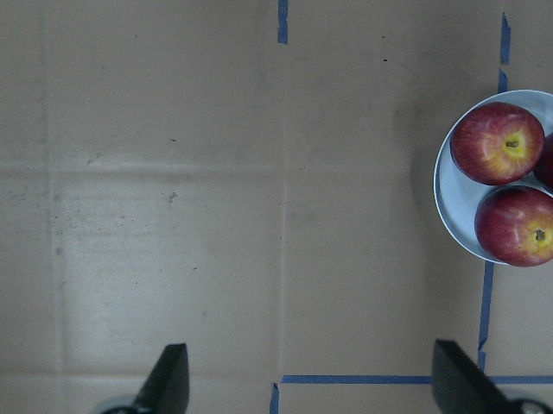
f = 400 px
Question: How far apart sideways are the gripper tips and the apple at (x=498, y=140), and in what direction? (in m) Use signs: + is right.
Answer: 0.184

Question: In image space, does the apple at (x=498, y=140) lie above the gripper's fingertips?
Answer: yes

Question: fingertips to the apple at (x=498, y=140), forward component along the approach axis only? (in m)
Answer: 0.211

